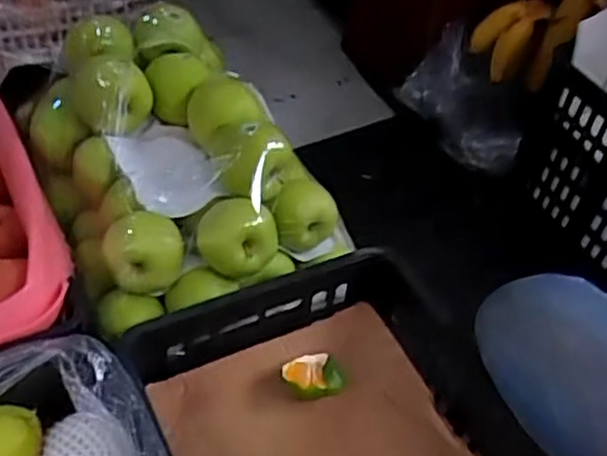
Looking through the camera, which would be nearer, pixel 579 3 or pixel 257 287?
pixel 257 287

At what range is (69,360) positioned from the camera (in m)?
0.62

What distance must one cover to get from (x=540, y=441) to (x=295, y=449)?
0.795 ft

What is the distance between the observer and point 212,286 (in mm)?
787

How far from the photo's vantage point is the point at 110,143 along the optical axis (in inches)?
33.84

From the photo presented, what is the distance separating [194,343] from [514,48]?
0.87 m

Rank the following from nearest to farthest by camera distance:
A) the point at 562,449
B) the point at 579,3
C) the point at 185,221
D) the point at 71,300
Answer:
the point at 562,449
the point at 71,300
the point at 185,221
the point at 579,3

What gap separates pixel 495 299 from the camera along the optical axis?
2.207 ft

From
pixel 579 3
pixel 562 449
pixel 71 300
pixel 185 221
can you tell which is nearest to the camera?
pixel 562 449

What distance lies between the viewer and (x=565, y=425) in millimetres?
603

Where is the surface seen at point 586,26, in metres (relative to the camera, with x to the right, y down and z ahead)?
(0.427, -0.303, 1.057)

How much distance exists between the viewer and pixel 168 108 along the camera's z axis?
0.93 metres

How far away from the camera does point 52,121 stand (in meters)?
0.89

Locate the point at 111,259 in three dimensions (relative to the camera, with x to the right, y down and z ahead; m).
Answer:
(-0.210, 0.035, 0.753)

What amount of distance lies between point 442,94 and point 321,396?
82.9cm

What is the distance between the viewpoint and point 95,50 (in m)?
0.88

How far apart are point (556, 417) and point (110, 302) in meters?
0.48

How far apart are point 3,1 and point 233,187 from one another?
1.540ft

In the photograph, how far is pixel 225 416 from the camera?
0.72 meters

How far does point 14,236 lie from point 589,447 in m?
0.64

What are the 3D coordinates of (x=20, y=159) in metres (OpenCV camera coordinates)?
(-0.350, -0.083, 0.859)

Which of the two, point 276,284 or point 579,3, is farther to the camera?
point 579,3

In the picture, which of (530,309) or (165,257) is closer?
(530,309)
